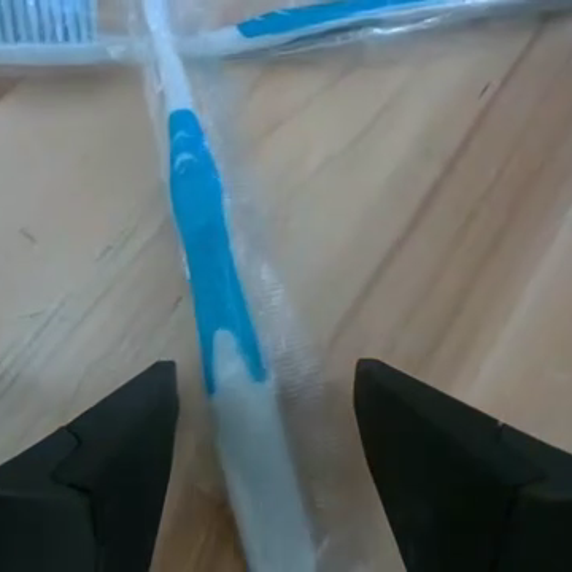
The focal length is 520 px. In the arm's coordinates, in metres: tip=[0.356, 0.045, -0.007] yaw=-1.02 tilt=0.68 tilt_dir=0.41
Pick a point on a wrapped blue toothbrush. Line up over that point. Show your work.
Wrapped blue toothbrush: pixel (208, 253)
Where the gripper would land: (271, 380)
Gap right in the picture ~ -0.014 m
Gap up in the picture ~ 0.025 m
Picture right, in the arm's axes = (cos(yaw), sin(yaw)) = (cos(-1.02), sin(-1.02)) = (0.523, -0.852)
Picture up, in the arm's axes = (-sin(yaw), cos(yaw)) = (0.852, 0.523)
Move = gap right * picture right + gap up * picture up = -0.014 * (0.523, -0.852) + 0.025 * (0.852, 0.523) = (0.014, 0.025) m
New position = tip + move = (0.356, 0.045) + (0.014, 0.025) = (0.370, 0.070) m
Distance to move = sqrt(0.014**2 + 0.025**2) = 0.029 m
Already lined up (within 0.02 m)? 0.029 >= 0.02, so no
